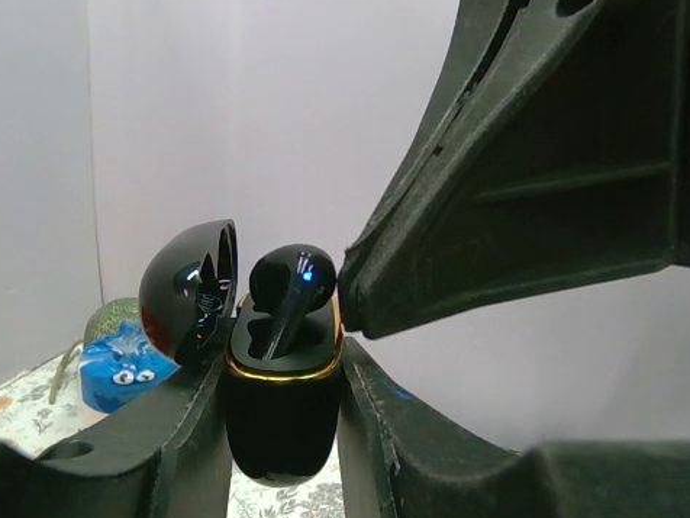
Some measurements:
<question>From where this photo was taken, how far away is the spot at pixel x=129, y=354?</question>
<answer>I'd estimate 618 millimeters.</answer>
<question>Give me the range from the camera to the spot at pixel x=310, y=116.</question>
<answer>The camera is 716 millimeters from the spot at pixel x=310, y=116.</answer>
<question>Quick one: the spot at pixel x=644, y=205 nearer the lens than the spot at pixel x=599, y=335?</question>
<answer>Yep</answer>
